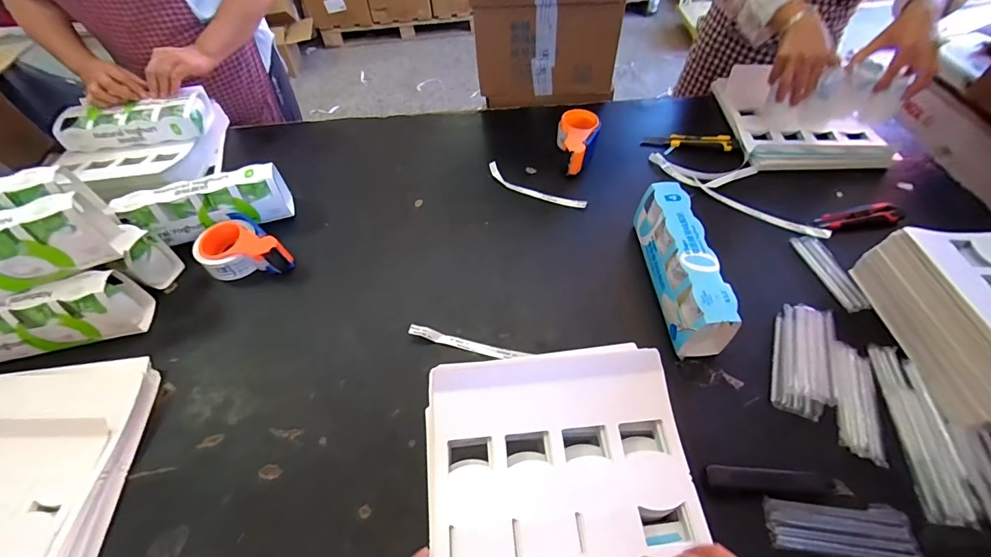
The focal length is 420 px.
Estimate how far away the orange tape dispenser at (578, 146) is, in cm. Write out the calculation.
Opposite edges: (590, 110), (566, 175)
True span ≈ 14.4 cm
Apparent span = √((590 − 566)² + (175 − 110)²) = 69 px
Distance from the camera = focal length × true span / apparent span = 420 × 14.4 / 69 = 87.7 cm
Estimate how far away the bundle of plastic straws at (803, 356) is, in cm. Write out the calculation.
Opposite edges: (803, 304), (803, 417)
True span ≈ 16.4 cm
Apparent span = 417 − 304 = 113 px
Distance from the camera = focal length × true span / apparent span = 420 × 16.4 / 113 = 61.0 cm
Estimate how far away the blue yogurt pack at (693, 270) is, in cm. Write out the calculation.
Opposite edges: (658, 181), (716, 355)
True span ≈ 28.5 cm
Apparent span = √((716 − 658)² + (355 − 181)²) = 183 px
Distance from the camera = focal length × true span / apparent span = 420 × 28.5 / 183 = 65.4 cm
